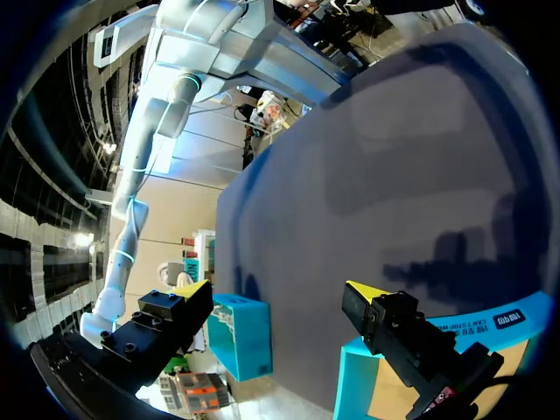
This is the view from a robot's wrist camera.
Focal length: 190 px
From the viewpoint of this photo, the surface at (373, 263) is 33.5 cm away.
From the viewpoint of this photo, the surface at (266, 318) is 57.6 cm away.
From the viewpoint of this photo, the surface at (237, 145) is 274.7 cm away.
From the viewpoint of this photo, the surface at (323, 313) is 41.0 cm away.
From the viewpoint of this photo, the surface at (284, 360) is 48.0 cm away.
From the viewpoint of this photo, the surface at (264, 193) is 74.1 cm away.
